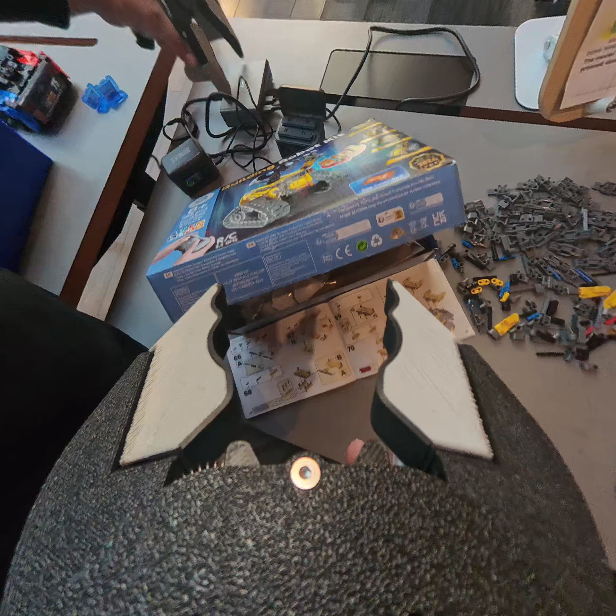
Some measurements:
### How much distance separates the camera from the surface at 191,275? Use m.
0.254 metres.

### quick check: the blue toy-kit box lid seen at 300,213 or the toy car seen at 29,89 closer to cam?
The blue toy-kit box lid.

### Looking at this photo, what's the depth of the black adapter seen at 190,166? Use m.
0.435 metres.

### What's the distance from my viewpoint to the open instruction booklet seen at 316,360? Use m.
0.393 metres.

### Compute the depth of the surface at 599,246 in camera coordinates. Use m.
0.361 metres.

